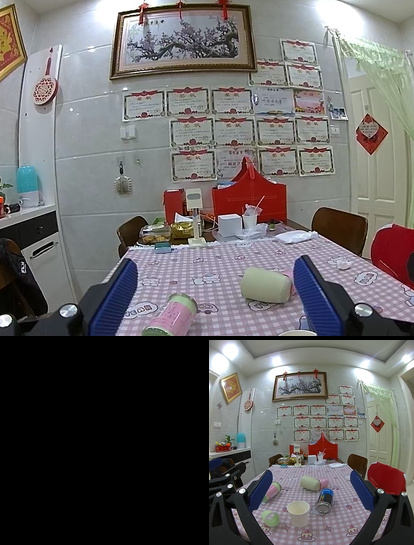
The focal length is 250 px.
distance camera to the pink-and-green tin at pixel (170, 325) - 0.34 metres
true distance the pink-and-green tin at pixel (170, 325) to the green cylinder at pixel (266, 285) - 0.24 metres
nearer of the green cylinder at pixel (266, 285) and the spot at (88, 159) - the green cylinder at pixel (266, 285)
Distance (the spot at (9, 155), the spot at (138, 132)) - 0.97 metres
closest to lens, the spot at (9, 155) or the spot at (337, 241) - the spot at (337, 241)
